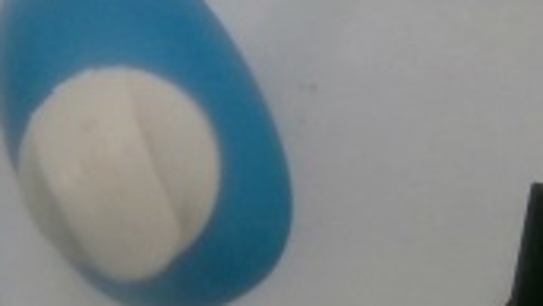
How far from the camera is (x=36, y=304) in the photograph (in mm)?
296

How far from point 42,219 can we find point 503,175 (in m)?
0.236

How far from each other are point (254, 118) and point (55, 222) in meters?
0.046

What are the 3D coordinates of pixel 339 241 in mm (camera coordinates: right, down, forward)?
(28, 38, 299)

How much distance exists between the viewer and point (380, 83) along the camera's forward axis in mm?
295

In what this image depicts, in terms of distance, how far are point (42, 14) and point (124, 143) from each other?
44mm

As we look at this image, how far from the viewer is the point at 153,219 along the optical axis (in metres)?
0.098

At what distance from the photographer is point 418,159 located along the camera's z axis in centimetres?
29.8

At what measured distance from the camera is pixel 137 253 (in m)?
0.098

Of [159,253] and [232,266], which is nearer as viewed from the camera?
[159,253]

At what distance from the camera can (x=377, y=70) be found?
0.965 feet

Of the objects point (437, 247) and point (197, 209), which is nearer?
point (197, 209)

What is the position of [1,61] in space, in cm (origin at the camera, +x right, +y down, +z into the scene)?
(-5.3, -1.8, 13.0)

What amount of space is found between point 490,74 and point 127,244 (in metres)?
0.231

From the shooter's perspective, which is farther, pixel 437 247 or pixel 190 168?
pixel 437 247

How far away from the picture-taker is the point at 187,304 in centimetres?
13.2

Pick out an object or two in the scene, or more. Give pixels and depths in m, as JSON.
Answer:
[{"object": "white cap", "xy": [121, 178], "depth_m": 0.098}]

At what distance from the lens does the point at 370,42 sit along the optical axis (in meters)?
0.293
